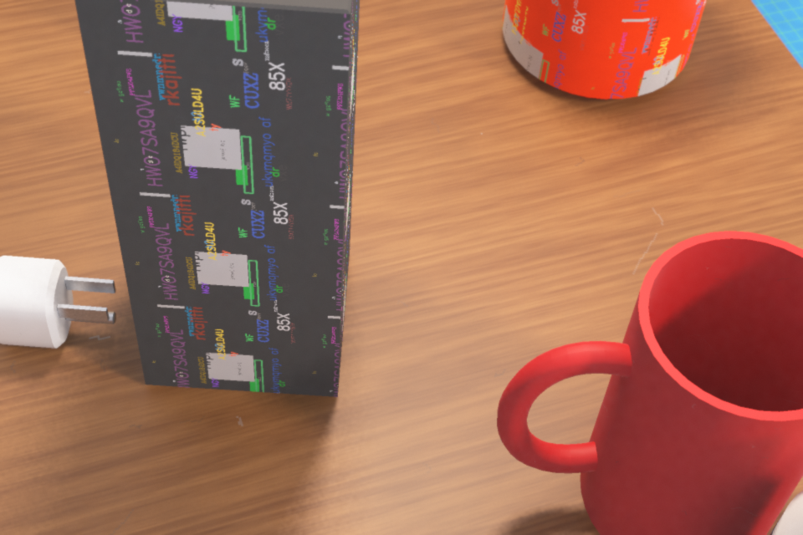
Need depth of the plug seen at (44,302) from the camera. (Unit: inches) A rough figure will do.
The range from the camera to the plug seen at (44,302) is 18 inches.

I wonder if the surface at (255,25) is further away from the camera than the surface at (527,167).
no

Report the depth value at the mug seen at (667,423). (Unit: inches) A rough figure will do.
Seen from the camera, the mug seen at (667,423) lies at a depth of 15 inches.

The surface at (259,192) and the surface at (317,28): which is further from the camera?
Between the surface at (259,192) and the surface at (317,28), the one lying at greater depth is the surface at (259,192).

Length of the straight line joining the plug seen at (44,302) and the surface at (595,43), in inches? A rough figure will do.
The plug seen at (44,302) and the surface at (595,43) sit about 10 inches from each other.

I'd like the distance from the camera to the surface at (595,43). (Unit: inches) A rough figure will do.
By my estimate, the surface at (595,43) is 22 inches from the camera.

How far back from the lens is the surface at (715,344), in inches? A rough figure will do.
The distance between the lens and the surface at (715,344) is 18 inches.

